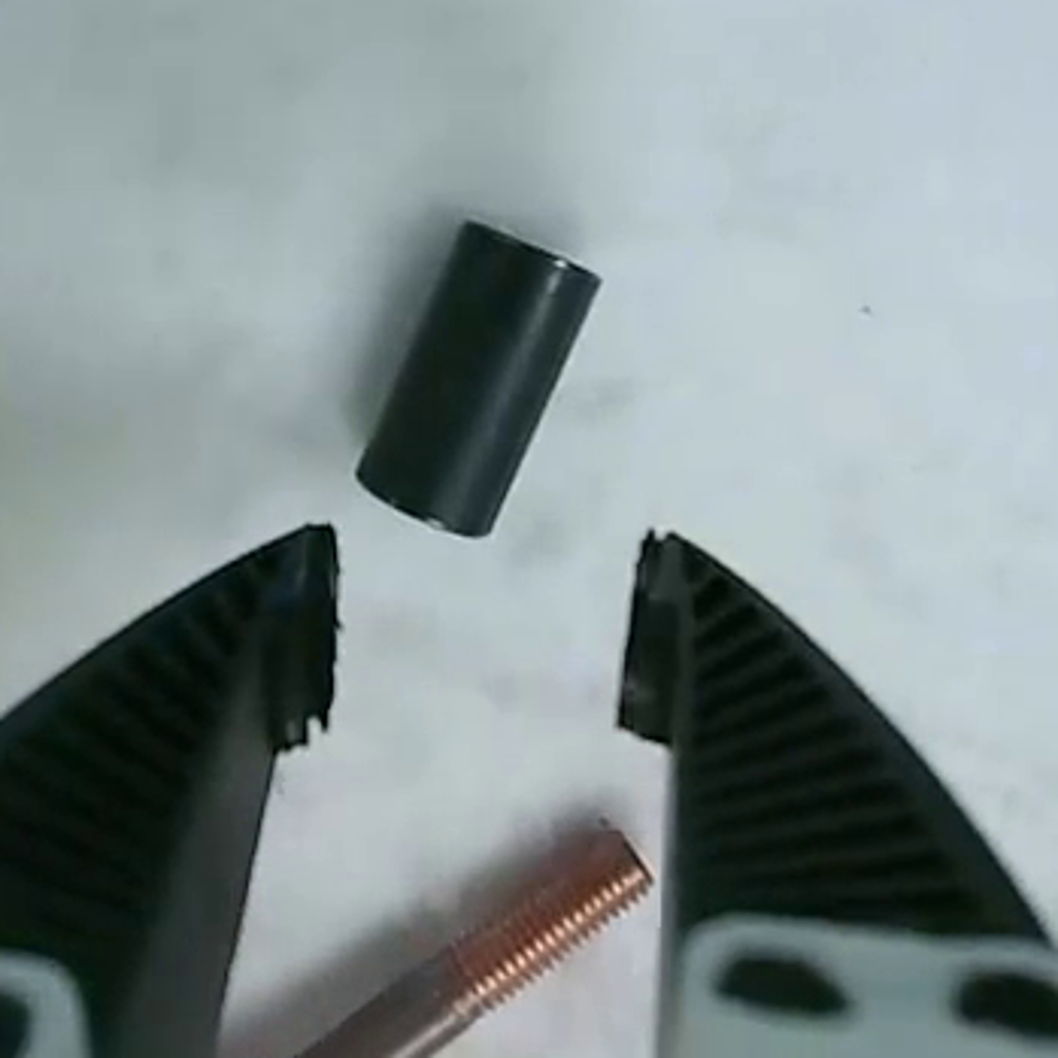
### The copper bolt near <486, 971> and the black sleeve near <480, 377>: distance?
Around 76 mm.

